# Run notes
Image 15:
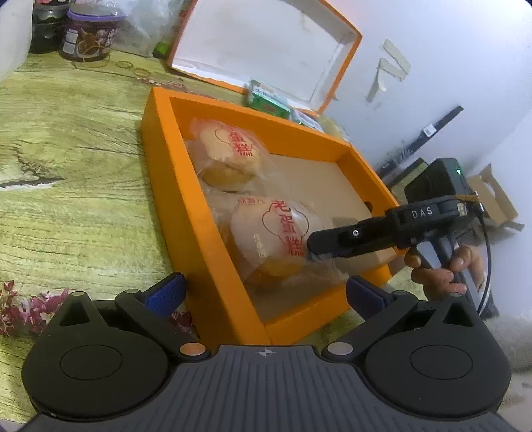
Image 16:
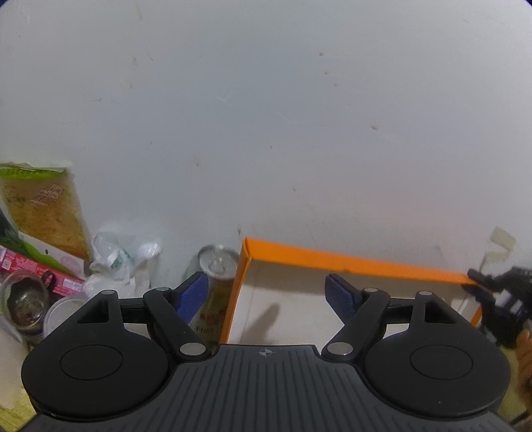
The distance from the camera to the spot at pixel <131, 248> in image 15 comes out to 16.5 cm.
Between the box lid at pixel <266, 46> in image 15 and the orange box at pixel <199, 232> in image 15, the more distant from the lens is the box lid.
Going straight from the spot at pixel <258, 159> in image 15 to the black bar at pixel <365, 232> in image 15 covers 13.0 cm.
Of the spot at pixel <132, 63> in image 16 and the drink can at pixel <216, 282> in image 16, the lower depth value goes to the spot at pixel <132, 63> in image 16.
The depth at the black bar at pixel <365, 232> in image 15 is 18.9 cm.
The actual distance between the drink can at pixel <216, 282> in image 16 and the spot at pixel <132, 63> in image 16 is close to 23.9 cm.
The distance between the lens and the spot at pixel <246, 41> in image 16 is 17.9 cm.
